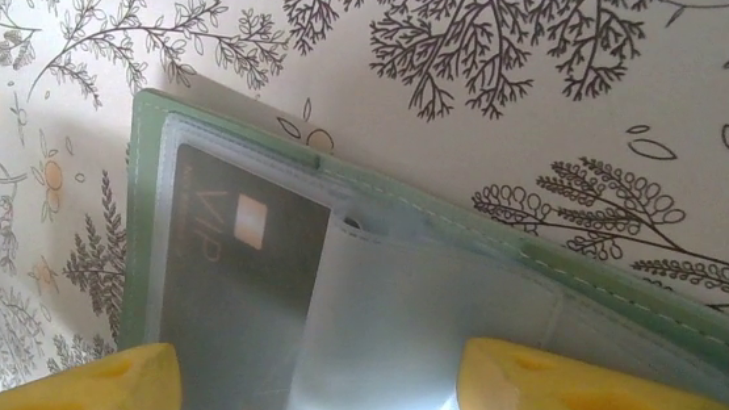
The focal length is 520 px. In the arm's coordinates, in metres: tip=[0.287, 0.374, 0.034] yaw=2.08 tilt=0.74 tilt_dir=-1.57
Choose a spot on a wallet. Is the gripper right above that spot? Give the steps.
Wallet: at (317, 291)
Where the gripper would land: (341, 353)
Error right in the picture ≈ -0.007 m
Error up in the picture ≈ 0.011 m
Picture right, in the arm's axes = (cos(yaw), sin(yaw)) = (cos(2.08), sin(2.08)) = (-0.487, 0.873)
Picture up, in the arm's axes = (-sin(yaw), cos(yaw)) = (-0.873, -0.487)
Move = error right × picture right + error up × picture up = -0.007 × (-0.487, 0.873) + 0.011 × (-0.873, -0.487) = (-0.006, -0.011) m
Target = tip + move = (0.287, 0.374) + (-0.006, -0.011) = (0.281, 0.363) m
Length of the move = √((-0.006)² + (-0.011)²) = 0.013 m
Lined up (within 0.02 m)? 0.013 < 0.02, so yes
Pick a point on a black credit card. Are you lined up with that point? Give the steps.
Black credit card: at (247, 235)
Where the gripper would land: (341, 353)
Error right in the picture ≈ -0.029 m
Error up in the picture ≈ 0.018 m
Picture right, in the arm's axes = (cos(yaw), sin(yaw)) = (cos(2.08), sin(2.08)) = (-0.487, 0.873)
Picture up, in the arm's axes = (-sin(yaw), cos(yaw)) = (-0.873, -0.487)
Move = error right × picture right + error up × picture up = -0.029 × (-0.487, 0.873) + 0.018 × (-0.873, -0.487) = (-0.002, -0.034) m
Target = tip + move = (0.287, 0.374) + (-0.002, -0.034) = (0.285, 0.340) m
Length of the move = √((-0.002)² + (-0.034)²) = 0.034 m
Lined up (within 0.02 m)? 0.034 ≥ 0.02, so no
